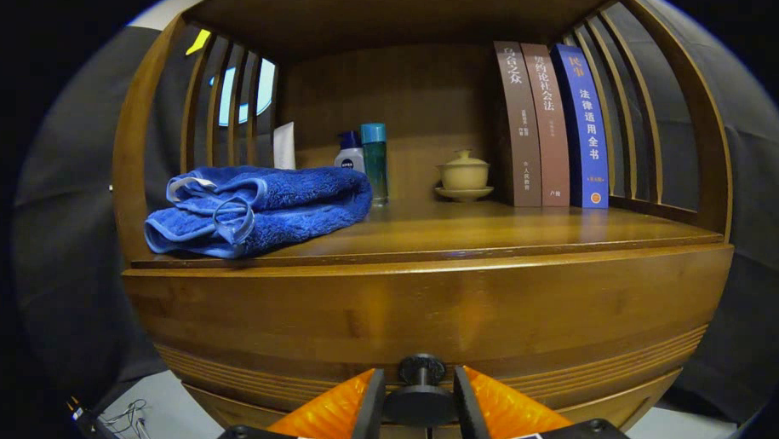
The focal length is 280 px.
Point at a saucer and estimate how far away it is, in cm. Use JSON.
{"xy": [465, 195], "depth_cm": 38.3}
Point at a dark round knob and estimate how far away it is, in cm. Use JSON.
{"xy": [421, 405], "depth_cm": 11.0}
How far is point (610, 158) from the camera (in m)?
0.285
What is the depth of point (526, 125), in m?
0.281
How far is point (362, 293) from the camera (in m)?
0.126
